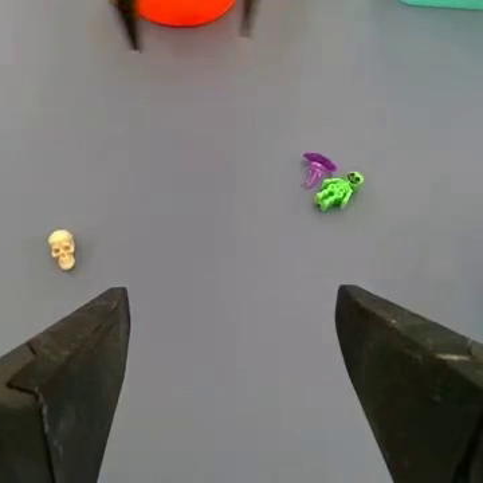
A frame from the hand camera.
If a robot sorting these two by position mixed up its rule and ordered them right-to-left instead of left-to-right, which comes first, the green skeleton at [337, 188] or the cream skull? The green skeleton.
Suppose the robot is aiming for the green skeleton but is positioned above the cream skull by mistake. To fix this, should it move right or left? Right.
